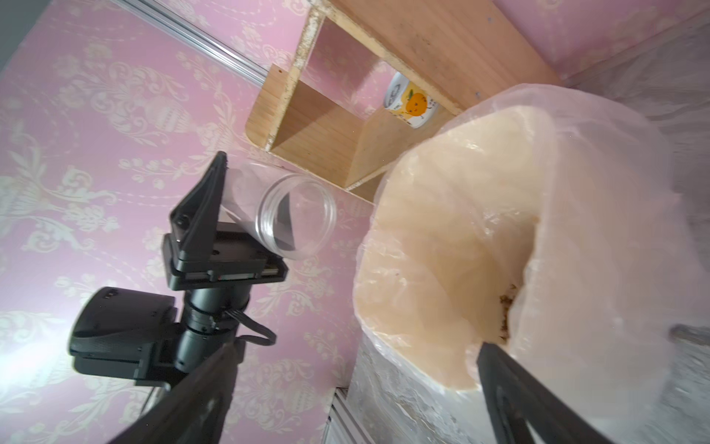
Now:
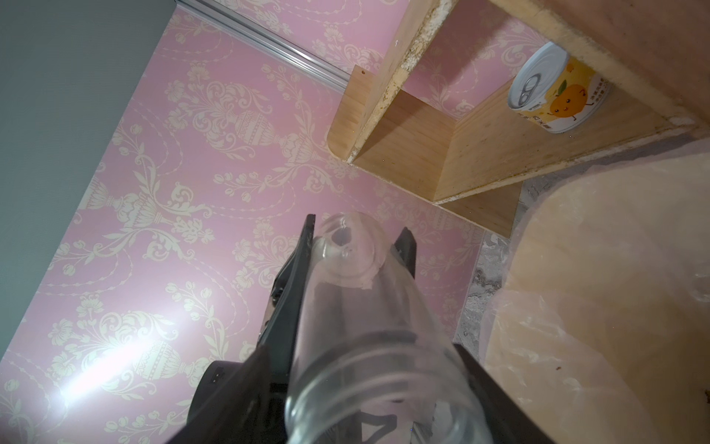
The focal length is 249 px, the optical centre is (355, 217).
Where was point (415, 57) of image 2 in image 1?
[302, 58]
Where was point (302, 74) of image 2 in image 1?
[221, 67]
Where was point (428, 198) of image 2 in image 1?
[341, 185]
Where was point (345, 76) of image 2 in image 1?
[264, 72]
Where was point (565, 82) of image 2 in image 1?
[412, 91]
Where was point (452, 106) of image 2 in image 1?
[361, 110]
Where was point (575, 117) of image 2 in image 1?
[422, 116]
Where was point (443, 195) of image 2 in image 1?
[351, 182]
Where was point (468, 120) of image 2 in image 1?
[370, 121]
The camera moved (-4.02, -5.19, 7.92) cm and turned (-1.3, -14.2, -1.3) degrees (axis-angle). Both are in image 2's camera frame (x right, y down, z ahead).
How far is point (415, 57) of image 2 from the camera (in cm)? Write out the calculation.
Same point in image 1: (302, 58)
Lens distortion: small, but non-square pixels can throw off triangulation
Estimated depth ≈ 22.9 cm
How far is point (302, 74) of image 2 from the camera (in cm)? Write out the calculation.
Same point in image 1: (221, 67)
Lens distortion: small, but non-square pixels can throw off triangulation
Estimated depth ≈ 66.2 cm
